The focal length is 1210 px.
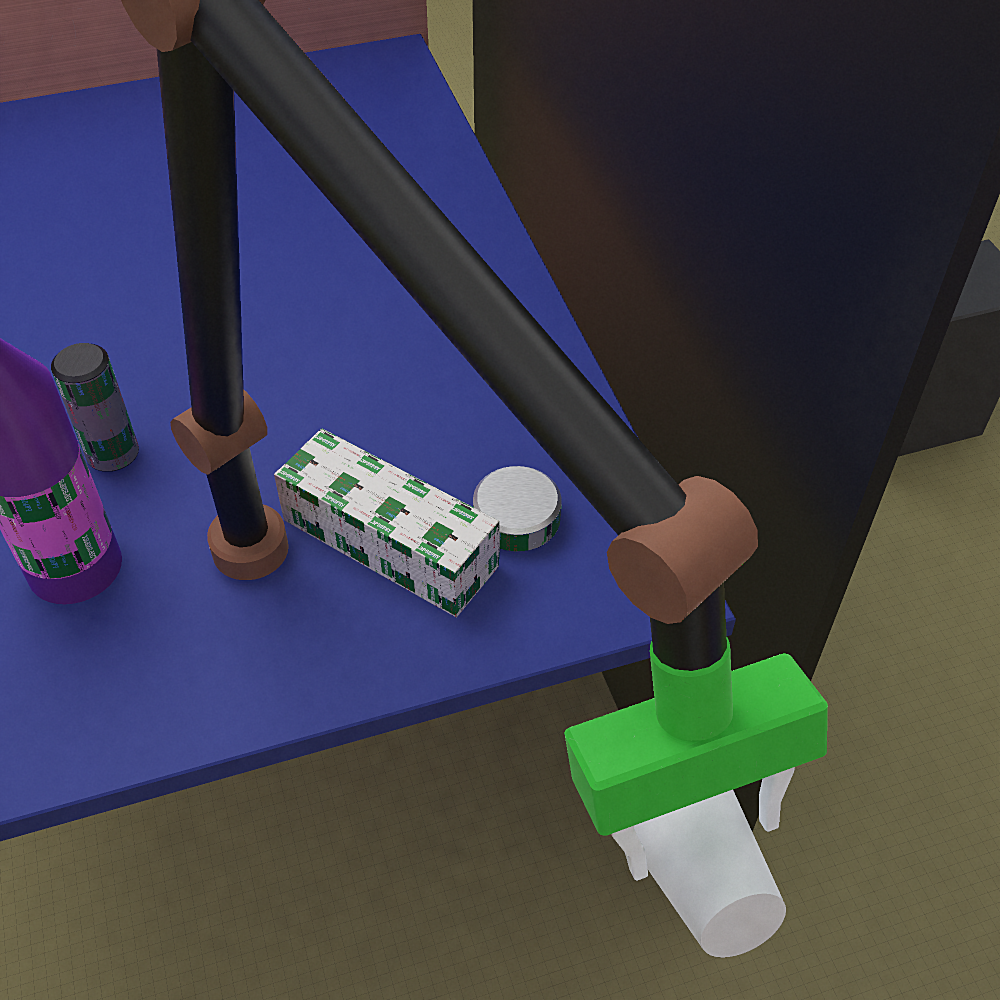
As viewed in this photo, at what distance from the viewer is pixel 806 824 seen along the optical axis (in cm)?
181.0

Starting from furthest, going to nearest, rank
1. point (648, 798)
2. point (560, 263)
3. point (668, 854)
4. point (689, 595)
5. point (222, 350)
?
point (560, 263)
point (222, 350)
point (668, 854)
point (648, 798)
point (689, 595)

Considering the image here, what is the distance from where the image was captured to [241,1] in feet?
2.07

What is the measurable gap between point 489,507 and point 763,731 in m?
0.49

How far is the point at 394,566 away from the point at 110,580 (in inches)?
10.54

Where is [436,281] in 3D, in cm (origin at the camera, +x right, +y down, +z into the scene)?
(-3.3, -11.3, 62.5)

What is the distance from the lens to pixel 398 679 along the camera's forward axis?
106.5cm

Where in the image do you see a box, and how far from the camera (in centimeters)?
(389,521), 108.9 centimeters

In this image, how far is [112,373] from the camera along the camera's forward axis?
114.6 cm

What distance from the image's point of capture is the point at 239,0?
24.80 inches

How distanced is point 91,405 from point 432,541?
1.169 feet

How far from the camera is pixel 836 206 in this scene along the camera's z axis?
36.65 inches

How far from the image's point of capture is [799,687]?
723mm

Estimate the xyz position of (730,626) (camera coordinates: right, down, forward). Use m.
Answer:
(0.213, 0.117, 1.116)

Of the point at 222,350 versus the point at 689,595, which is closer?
the point at 689,595

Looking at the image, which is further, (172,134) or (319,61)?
(319,61)

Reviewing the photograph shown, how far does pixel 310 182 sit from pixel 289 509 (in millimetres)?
556

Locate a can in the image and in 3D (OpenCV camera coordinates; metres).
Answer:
(95, 406), at (-0.384, -0.089, 1.144)

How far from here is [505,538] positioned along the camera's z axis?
1.14 meters
